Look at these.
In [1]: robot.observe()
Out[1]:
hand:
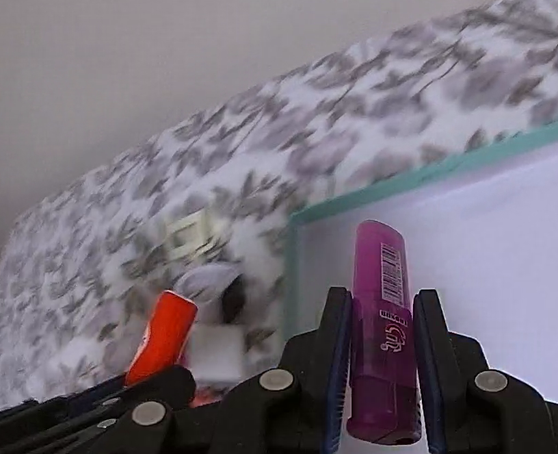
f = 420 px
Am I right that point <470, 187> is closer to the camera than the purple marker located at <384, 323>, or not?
No.

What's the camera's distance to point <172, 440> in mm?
Roughly 70 millimetres.

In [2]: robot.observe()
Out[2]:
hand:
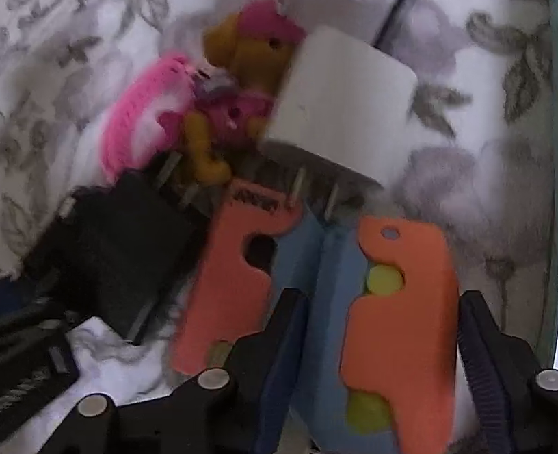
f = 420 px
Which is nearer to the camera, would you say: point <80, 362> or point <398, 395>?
Point <398, 395>.

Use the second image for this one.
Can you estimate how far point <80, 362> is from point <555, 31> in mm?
Roughly 244 millimetres.

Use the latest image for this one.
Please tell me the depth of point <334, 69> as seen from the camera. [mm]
Roughly 120 millimetres.

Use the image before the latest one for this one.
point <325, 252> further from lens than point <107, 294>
No.

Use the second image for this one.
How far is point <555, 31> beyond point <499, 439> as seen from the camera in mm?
Roughly 47 millimetres.

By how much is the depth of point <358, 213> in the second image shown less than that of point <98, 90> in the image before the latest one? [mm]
427 millimetres.

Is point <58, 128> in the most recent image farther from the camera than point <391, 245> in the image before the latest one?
Yes.

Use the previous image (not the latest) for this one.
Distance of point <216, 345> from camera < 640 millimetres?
Yes.

